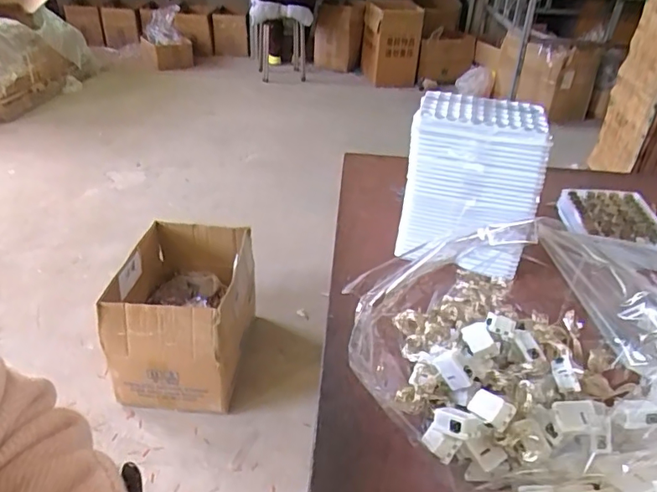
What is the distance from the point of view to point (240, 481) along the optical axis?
1151 mm

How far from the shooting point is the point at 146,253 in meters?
1.467

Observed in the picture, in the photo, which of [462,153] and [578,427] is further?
[462,153]

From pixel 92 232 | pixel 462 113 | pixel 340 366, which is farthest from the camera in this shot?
pixel 92 232

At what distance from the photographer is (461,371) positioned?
37.3 centimetres

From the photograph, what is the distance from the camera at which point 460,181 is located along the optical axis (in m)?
0.520

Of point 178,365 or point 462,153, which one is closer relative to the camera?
point 462,153

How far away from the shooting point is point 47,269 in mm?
1728

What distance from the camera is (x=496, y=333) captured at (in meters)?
0.388

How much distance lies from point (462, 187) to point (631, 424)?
0.857ft

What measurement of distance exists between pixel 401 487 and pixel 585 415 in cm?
13.0

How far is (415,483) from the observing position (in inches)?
13.89

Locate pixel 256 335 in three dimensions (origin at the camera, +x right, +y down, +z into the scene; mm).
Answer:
(-199, 250, 1433)

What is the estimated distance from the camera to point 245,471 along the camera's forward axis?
116.6cm

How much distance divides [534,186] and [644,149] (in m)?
1.005

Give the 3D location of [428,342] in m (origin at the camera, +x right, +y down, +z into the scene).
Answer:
(0.078, 0.076, 0.404)

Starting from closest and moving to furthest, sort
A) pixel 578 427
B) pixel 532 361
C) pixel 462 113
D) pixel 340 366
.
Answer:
pixel 578 427, pixel 532 361, pixel 340 366, pixel 462 113

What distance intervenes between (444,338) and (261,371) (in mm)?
1026

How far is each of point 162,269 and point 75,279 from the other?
1.340ft

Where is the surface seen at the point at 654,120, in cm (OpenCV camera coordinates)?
(78.1, -30.2, 123.7)

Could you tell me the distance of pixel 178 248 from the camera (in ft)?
4.724

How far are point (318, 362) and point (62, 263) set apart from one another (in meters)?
0.972

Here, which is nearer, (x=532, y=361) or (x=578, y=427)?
(x=578, y=427)
